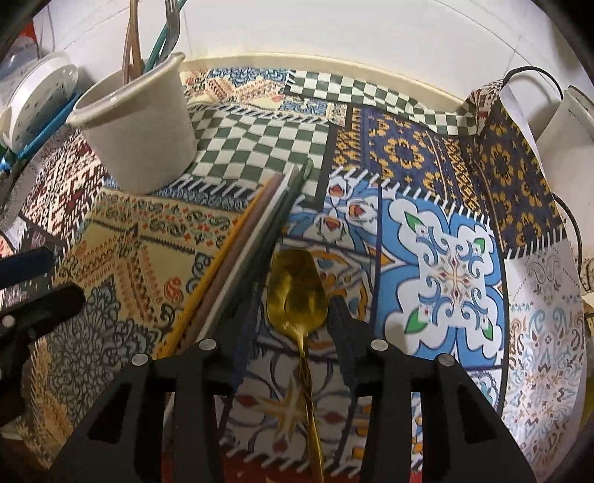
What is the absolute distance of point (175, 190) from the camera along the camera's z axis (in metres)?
0.16

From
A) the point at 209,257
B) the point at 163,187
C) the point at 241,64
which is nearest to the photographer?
the point at 209,257

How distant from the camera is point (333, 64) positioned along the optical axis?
8.42 inches

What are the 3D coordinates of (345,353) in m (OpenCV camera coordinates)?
(0.021, 0.042, 0.081)

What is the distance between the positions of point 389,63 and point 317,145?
179 millimetres

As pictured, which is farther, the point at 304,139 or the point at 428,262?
the point at 304,139

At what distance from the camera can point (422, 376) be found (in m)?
0.06

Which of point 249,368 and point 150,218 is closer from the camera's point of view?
point 249,368

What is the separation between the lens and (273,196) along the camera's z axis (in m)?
0.15

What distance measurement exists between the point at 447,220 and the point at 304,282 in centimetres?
13.3

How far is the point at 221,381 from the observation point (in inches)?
2.48

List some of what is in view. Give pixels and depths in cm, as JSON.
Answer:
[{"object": "gold spoon", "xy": [297, 293], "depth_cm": 11.9}]

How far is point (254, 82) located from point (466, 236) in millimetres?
277

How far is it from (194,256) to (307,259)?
71 millimetres

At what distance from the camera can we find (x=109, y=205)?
153mm

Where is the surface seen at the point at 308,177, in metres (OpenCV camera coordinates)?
(0.013, -0.051, 0.166)

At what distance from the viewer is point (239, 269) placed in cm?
12.9

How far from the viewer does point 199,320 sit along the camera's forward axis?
117 mm
